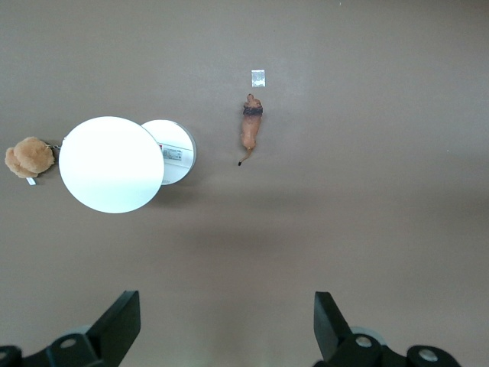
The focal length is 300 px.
1. How much left-right adjustment before the fingers are lined up with the white round-topped stand at pixel (111, 164)? Report lengths in inches.
About 6.0 inches to the left, I think.
2. Please tell me the depth of the white round-topped stand at pixel (111, 164) as seen from the camera. Report lengths in inches.
It's about 13.8 inches away.
3. What's the vertical misalignment between the gripper heading and the white round-topped stand at pixel (111, 164), seen in the wrist cam? Report lengths in inches.
That's 2.9 inches up, gripper frame.
